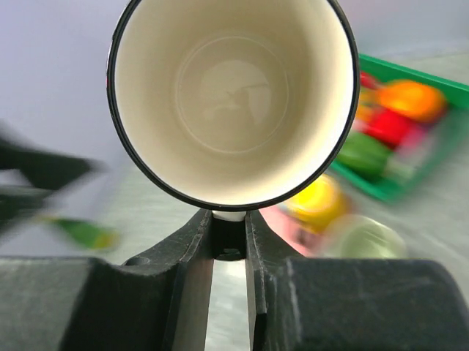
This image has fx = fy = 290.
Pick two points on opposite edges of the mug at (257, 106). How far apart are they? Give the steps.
Physical size ≈ 8.6 cm
Edge pixels: (109, 106), (356, 106)
Size in the image = 356 - 109 = 247 px
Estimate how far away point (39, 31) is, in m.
0.76
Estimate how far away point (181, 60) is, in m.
0.12
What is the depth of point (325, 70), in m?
0.11
